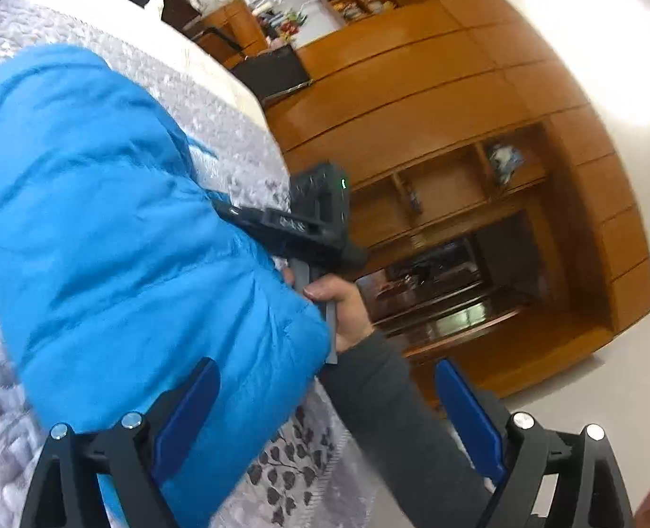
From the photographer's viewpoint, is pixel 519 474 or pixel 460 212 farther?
pixel 460 212

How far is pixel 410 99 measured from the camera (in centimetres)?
131.2

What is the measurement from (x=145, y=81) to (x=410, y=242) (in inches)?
62.17

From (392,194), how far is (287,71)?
3.188 ft

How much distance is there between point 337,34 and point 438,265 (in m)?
2.044

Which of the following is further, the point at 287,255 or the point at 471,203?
the point at 471,203

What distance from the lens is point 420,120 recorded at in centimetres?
131.6

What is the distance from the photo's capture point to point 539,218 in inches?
58.55

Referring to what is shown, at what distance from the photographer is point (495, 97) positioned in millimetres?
1173

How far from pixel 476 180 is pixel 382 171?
0.550 meters

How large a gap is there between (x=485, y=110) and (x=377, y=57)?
2.162 ft

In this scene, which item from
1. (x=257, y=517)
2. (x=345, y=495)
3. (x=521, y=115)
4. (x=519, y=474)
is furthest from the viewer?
(x=521, y=115)

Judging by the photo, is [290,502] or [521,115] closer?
[290,502]

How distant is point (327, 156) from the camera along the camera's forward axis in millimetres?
1464

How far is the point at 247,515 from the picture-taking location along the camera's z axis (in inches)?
6.51

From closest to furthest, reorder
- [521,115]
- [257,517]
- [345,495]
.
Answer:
1. [257,517]
2. [345,495]
3. [521,115]

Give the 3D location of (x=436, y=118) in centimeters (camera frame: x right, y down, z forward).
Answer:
(56.5, -75.7, 129.1)

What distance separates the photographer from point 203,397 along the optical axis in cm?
9.6

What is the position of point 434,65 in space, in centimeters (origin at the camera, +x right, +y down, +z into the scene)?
(59.1, -110.6, 124.6)

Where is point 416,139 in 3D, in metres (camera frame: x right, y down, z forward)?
(0.457, -0.638, 1.335)

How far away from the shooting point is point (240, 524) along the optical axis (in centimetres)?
15.4

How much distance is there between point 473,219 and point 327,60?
1277 mm

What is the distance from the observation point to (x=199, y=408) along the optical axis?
0.092 metres
